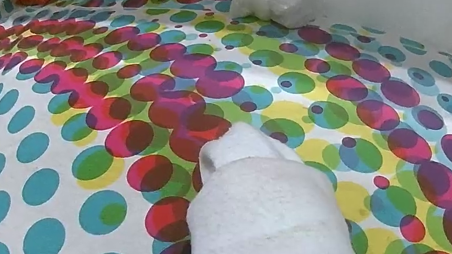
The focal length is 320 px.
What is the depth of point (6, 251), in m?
0.12
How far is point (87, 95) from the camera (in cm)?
18.9
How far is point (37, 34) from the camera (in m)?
0.25
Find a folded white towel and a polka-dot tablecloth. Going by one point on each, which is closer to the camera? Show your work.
Folded white towel: at (268, 230), depth ≈ 8.7 cm
Polka-dot tablecloth: at (6, 230), depth ≈ 12.3 cm
Compare the depths: 8.7 < 12.3
Answer: folded white towel
